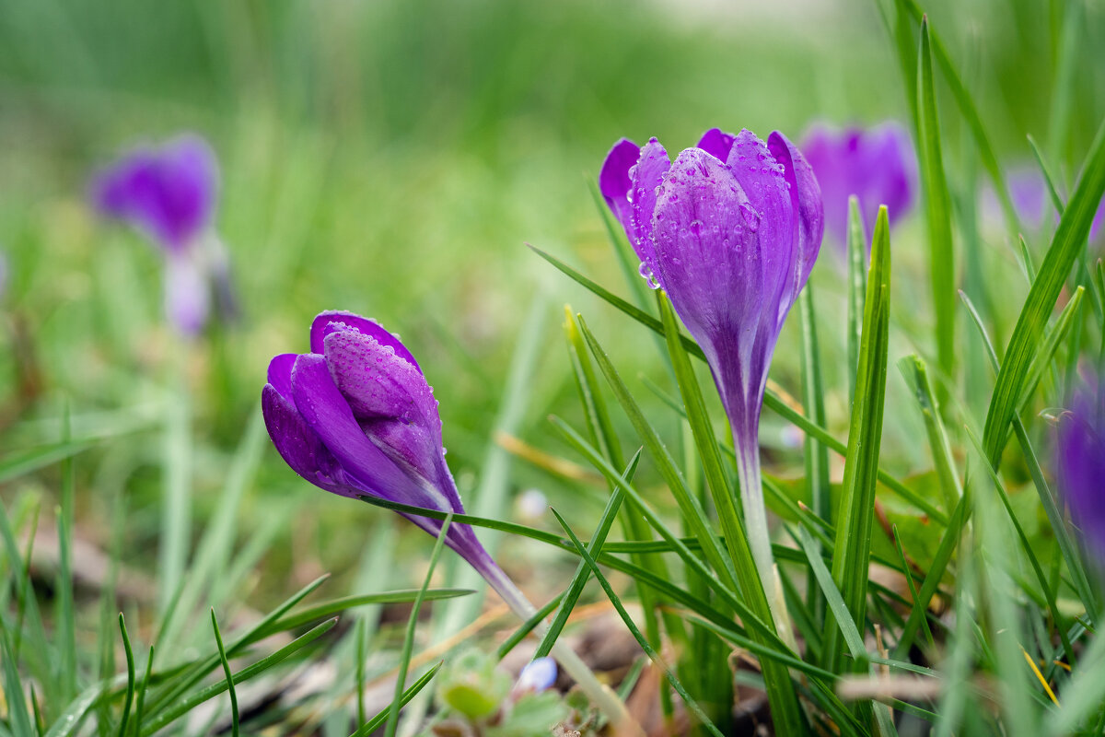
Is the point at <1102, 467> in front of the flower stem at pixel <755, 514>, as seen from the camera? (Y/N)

Y

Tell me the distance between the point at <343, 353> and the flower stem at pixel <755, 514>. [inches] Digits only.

3

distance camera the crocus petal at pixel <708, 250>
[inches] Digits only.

8

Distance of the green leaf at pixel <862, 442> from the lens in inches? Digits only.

8

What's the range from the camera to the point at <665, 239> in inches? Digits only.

8

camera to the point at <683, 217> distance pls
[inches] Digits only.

8

